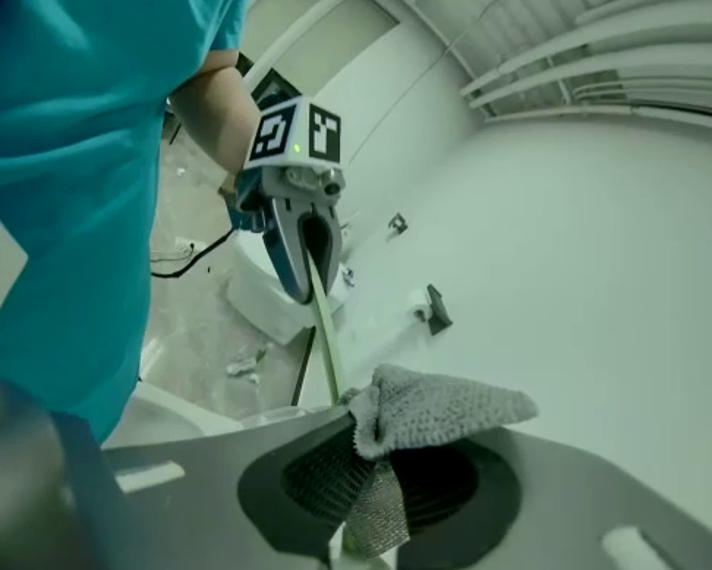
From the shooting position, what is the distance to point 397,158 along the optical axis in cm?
244.2

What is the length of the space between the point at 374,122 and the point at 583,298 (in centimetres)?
271.2

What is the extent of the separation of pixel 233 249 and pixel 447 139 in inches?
100.13

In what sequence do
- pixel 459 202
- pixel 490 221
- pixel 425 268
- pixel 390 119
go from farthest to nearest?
pixel 390 119 → pixel 459 202 → pixel 425 268 → pixel 490 221

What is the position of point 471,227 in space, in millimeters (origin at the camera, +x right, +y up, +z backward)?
(594, 308, -1048)

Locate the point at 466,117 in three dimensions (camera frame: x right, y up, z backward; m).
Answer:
(1.236, 2.019, -2.083)

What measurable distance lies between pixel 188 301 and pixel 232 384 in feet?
1.903

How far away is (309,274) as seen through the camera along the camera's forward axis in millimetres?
223

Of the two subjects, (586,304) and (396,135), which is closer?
(586,304)

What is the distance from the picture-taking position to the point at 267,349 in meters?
1.424

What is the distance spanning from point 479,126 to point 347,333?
9.128 feet

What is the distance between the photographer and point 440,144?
2286 millimetres

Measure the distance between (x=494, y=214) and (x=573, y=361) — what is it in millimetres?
832

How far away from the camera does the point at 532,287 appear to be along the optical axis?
566 mm

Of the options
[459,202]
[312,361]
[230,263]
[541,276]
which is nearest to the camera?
[541,276]

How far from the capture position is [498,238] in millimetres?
832

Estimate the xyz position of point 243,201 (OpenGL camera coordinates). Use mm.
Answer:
(-112, 82, -207)

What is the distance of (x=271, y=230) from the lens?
0.206 meters

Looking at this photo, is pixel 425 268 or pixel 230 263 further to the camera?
pixel 230 263

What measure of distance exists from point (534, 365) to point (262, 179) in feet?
2.151

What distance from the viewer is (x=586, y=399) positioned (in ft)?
0.930

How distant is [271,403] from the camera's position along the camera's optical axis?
119.4cm

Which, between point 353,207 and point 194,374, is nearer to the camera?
point 194,374
